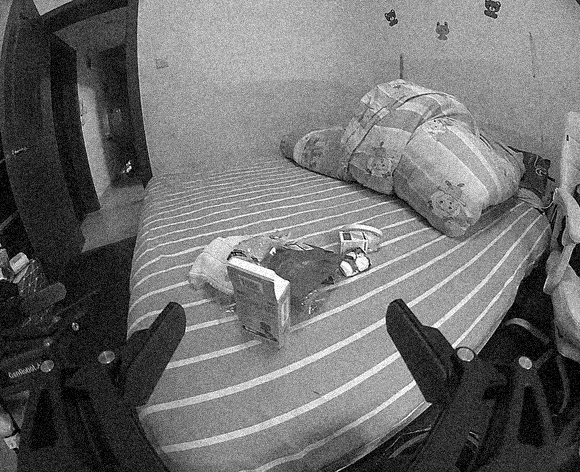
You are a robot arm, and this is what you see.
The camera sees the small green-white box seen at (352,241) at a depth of 0.559 m.
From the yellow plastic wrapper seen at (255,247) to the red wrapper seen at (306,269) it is 0.098 m.
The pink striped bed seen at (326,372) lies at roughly 0.329 m from the camera.
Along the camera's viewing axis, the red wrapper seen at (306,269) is 0.413 m out.
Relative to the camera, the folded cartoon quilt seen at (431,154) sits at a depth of 0.627 m.
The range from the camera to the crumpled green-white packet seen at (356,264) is 0.521 m.
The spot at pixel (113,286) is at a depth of 1.231 m.
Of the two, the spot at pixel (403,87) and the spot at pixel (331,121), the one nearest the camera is the spot at pixel (403,87).
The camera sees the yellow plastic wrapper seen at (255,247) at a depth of 0.438 m.
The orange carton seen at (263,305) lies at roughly 0.313 m from the camera.
